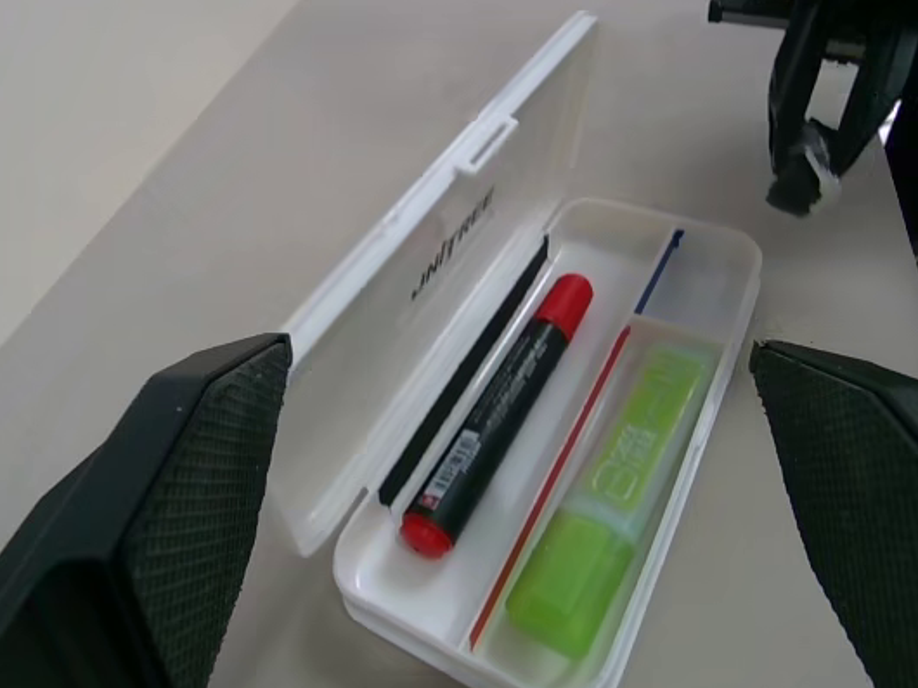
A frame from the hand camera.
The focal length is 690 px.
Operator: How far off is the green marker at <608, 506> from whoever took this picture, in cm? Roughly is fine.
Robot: 21 cm
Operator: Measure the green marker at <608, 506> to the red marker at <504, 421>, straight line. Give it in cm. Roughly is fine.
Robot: 4 cm
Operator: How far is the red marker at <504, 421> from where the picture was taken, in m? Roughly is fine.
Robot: 0.23 m
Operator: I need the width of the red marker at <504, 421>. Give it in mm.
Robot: 16 mm
